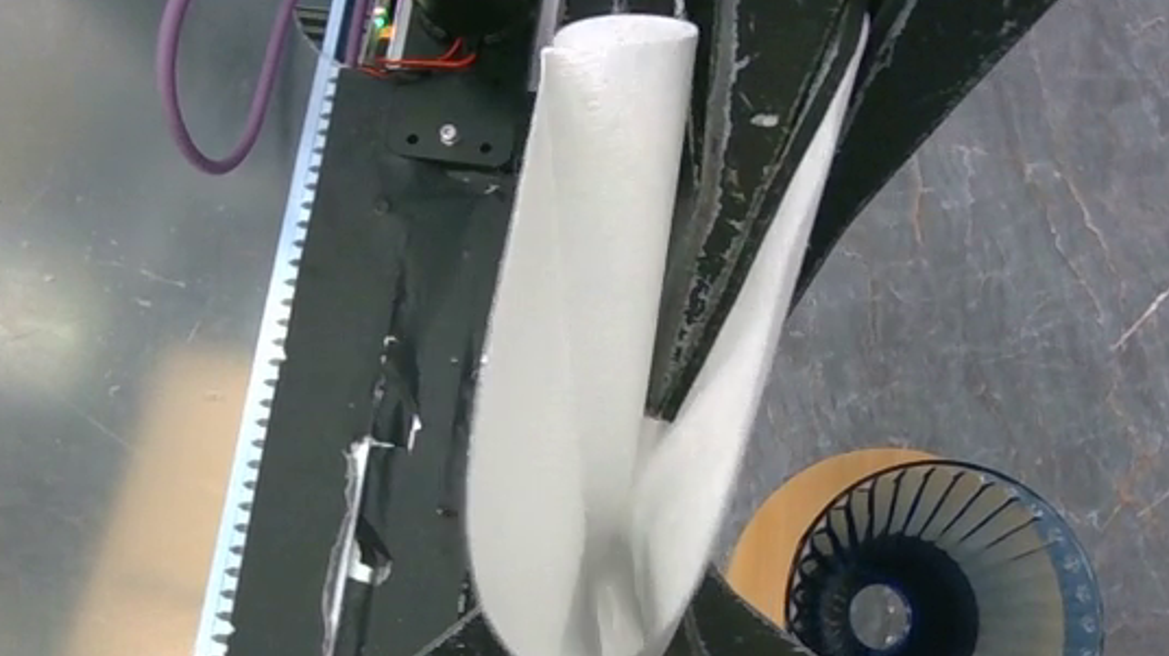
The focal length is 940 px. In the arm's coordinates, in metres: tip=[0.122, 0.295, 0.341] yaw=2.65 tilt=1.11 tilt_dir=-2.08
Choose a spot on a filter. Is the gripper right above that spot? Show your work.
Filter: pixel (943, 596)
Going straight down, the gripper lands at: (601, 604)
Error right in the image ≈ 0.122 m
Error up in the image ≈ -0.004 m
Image right, in the arm's axes = (cos(yaw), sin(yaw)) = (cos(2.65), sin(2.65)) = (-0.882, 0.472)
Image up, in the arm's axes = (-sin(yaw), cos(yaw)) = (-0.472, -0.882)
Move = error right * image right + error up * image up = 0.122 * (-0.882, 0.472) + (-0.004) * (-0.472, -0.882) = (-0.106, 0.061) m
New position = tip + move = (0.122, 0.295) + (-0.106, 0.061) = (0.016, 0.356) m
Length of the move = sqrt((-0.106)^2 + 0.061^2) = 0.122 m
Lined up (within 0.02 m)? 0.122 >= 0.02, so no
